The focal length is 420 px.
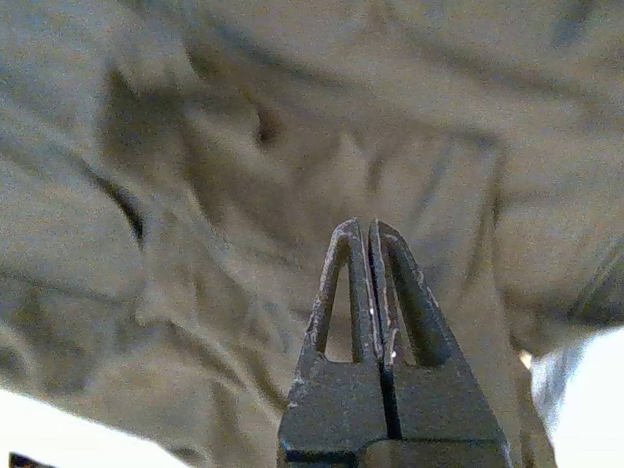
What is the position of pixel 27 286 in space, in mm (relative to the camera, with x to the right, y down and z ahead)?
(-141, 26, 212)

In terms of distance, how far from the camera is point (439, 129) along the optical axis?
0.553 feet

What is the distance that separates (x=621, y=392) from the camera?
196mm

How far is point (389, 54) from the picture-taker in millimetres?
160

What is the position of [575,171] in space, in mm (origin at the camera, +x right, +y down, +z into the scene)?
(109, -26, 167)

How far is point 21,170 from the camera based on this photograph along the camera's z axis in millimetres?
191

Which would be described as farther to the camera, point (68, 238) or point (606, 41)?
point (68, 238)

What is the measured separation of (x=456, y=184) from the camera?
0.166 meters

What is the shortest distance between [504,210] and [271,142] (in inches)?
4.04

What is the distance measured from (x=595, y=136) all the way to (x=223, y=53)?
0.507 feet

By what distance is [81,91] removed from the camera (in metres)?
0.181

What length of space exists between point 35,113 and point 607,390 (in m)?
0.297

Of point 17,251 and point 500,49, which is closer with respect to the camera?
point 500,49

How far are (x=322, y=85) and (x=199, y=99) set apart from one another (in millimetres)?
50

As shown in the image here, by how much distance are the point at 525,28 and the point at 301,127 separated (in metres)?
0.093

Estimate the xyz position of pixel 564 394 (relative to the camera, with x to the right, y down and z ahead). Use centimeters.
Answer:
(12.5, 7.9, 19.9)

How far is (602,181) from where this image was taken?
166mm

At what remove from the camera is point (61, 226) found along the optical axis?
201mm

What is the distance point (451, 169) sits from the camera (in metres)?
0.167

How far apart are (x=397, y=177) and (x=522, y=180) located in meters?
0.055

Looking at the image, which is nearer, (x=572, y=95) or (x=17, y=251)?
(x=572, y=95)
